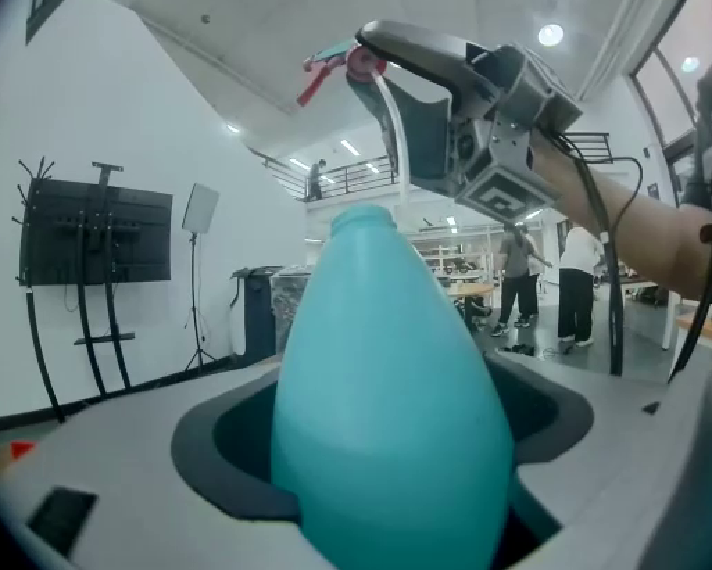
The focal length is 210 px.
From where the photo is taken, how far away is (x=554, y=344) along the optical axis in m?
1.530

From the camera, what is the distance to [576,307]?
4.310ft

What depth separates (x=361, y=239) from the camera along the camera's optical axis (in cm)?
8.4

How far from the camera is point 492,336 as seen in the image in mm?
2140

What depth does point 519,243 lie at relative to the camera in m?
1.895

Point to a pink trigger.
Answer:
(314, 86)

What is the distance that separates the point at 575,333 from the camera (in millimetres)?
1406

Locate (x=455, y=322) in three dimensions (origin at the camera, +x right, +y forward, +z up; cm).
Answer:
(3.4, 6.6, -1.3)

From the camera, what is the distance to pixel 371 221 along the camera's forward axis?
0.090m

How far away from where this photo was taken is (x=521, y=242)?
1878 mm
